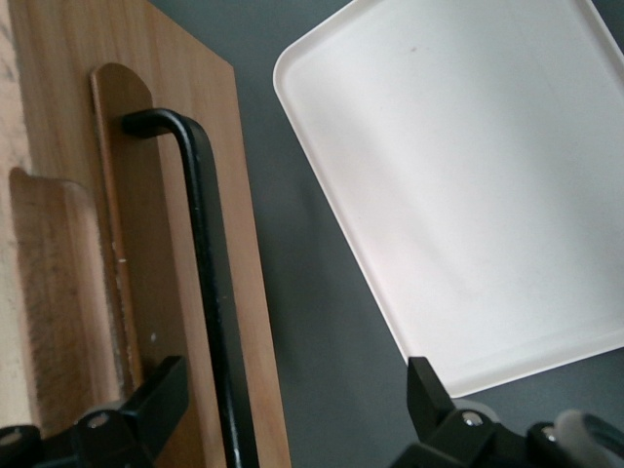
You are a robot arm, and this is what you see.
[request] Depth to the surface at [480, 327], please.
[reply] 354 mm.
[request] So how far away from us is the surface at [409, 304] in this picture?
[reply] 373 mm.
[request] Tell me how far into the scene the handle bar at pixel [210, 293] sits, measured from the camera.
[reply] 133 mm.
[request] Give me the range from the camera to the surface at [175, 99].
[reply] 185 mm.
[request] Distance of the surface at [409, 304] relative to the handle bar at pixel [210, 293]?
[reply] 278 mm.
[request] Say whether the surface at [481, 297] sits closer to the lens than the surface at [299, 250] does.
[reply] Yes.
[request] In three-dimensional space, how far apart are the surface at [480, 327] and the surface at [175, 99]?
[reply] 320 mm.
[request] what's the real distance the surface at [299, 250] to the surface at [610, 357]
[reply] 301 mm.
